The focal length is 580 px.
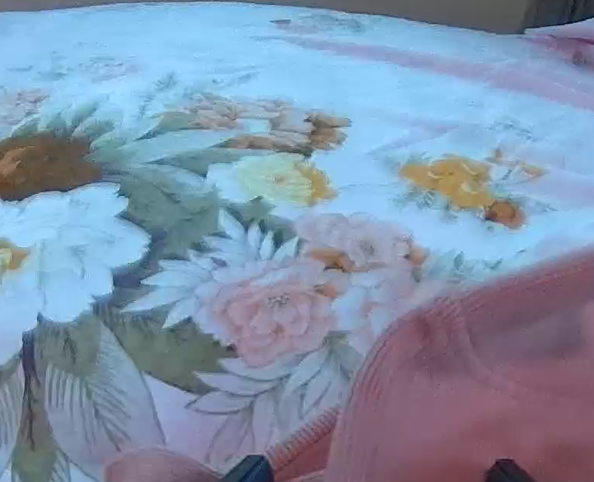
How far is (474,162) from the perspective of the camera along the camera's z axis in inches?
13.55

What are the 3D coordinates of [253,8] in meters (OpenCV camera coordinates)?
(-0.071, -0.337, 0.778)

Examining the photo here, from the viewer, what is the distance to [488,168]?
0.340 m

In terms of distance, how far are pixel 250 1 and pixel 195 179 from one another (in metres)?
1.264

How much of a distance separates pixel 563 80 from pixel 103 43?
503 mm

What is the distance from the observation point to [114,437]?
14.8cm

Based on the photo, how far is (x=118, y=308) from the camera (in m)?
0.196

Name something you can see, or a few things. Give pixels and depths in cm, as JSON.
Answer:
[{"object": "floral bedsheet", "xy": [106, 218], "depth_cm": 24.9}]

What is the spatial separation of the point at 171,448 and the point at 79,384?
0.040 m

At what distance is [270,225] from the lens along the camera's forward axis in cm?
25.3

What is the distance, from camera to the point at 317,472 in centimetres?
13.7

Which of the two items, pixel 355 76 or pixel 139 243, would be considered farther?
pixel 355 76

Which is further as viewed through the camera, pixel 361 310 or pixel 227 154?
pixel 227 154

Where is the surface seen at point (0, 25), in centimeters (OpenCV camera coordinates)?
(-40.8, -30.5, 66.5)

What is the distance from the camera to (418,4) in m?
1.439

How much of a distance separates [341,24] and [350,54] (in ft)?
0.598

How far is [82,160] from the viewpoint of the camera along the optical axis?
0.983ft

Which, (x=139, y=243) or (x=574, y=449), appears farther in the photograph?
(x=139, y=243)
